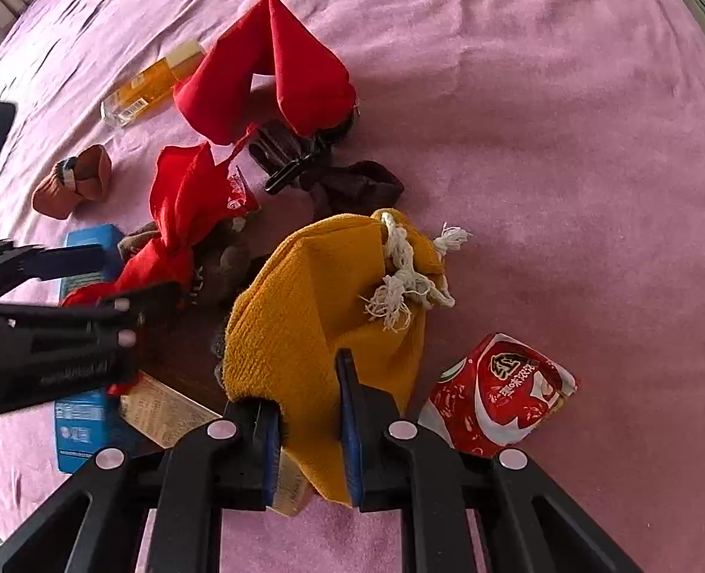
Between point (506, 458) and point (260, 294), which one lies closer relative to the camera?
point (506, 458)

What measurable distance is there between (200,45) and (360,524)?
0.401m

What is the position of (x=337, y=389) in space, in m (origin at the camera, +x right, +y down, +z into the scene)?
(-0.004, 0.029, 0.100)

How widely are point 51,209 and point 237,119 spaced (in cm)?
19.3

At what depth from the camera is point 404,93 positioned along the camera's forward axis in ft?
0.762

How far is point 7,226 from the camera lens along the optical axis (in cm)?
29.6

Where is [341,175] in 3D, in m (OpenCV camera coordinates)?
(-0.006, -0.066, 0.210)

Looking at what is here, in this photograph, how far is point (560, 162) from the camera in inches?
7.95

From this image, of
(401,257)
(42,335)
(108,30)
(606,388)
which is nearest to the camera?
(42,335)

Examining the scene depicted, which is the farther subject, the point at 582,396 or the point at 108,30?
the point at 108,30

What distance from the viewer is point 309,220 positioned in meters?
0.224

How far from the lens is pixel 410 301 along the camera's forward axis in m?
0.155

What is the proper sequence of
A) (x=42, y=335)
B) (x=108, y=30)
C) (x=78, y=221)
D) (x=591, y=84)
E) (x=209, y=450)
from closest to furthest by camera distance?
(x=209, y=450) → (x=42, y=335) → (x=591, y=84) → (x=78, y=221) → (x=108, y=30)

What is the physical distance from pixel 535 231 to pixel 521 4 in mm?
230

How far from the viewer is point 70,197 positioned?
0.248m

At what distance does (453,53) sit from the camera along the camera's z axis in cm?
23.4

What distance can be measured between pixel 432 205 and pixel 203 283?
0.457 feet

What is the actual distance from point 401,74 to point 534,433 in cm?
25.2

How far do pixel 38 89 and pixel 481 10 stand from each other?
0.664 meters

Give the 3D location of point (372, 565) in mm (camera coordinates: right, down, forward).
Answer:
(17, 162, 167)

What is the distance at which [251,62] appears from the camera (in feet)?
0.638

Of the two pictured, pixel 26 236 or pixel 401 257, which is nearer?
pixel 401 257

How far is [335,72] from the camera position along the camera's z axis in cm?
18.3
